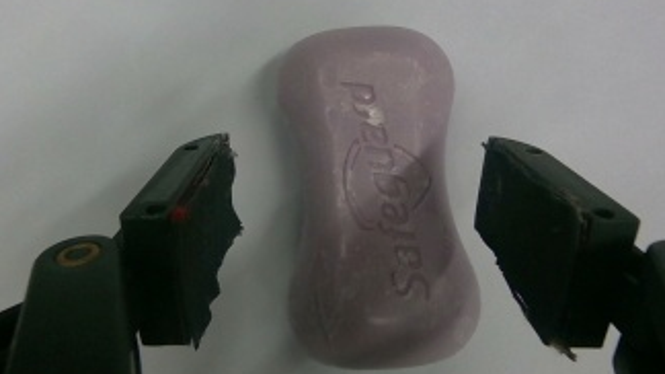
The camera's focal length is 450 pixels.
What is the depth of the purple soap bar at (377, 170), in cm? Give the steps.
True size: about 9.0 cm
Edge pixels: (371, 27), (387, 366)
Size in pixels = sqrt((387 - 371)^2 + (366 - 27)^2) = 339 px
Distance from the camera = focal length * true size / size in pixels = 450 * 9.0 / 339 = 11.9 cm
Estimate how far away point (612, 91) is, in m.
0.150
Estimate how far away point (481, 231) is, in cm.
10.8
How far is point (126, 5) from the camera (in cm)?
15.4
